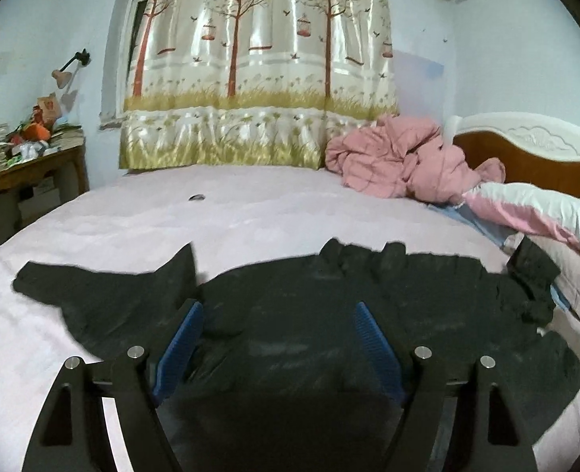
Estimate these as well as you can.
the tree-print curtain at (260, 88) distance from lens (mm):
1085
the spot at pixel (276, 214) z distance from camera (mm):
664
the crumpled pink quilt depth estimate (mm):
971
real distance the spot at pixel (344, 70) to the spot at pixel (342, 66) (mm):
23
